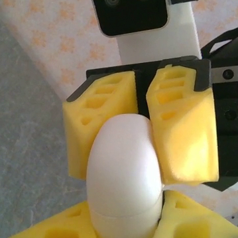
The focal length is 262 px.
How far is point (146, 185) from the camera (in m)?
0.069
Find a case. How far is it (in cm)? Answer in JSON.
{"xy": [122, 180], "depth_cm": 6.8}
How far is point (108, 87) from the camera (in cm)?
12.1
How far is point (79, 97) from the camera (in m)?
0.116
